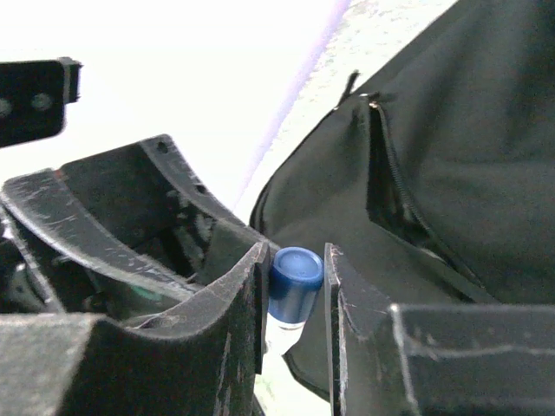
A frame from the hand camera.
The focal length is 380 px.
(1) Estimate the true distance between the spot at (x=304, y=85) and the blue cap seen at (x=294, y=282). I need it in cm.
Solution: 58.4
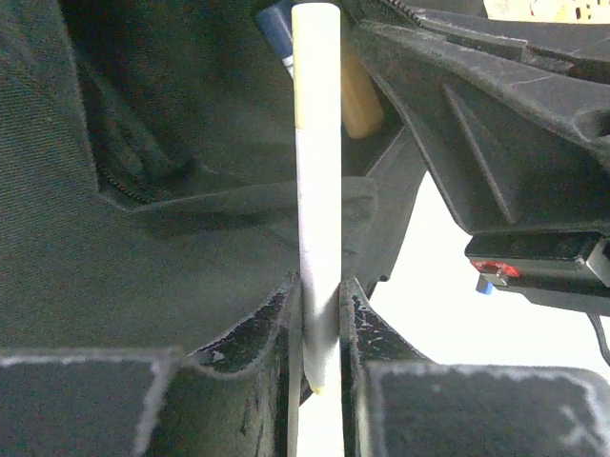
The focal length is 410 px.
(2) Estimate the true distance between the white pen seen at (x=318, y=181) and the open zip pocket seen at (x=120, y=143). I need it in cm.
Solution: 10.5
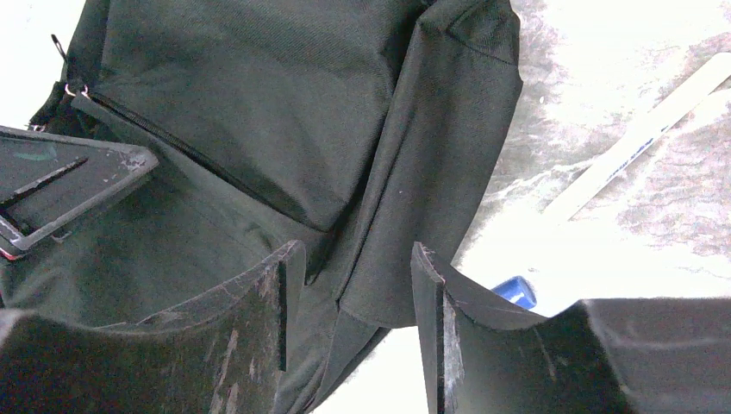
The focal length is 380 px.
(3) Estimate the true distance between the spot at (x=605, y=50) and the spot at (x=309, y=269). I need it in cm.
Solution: 21.7
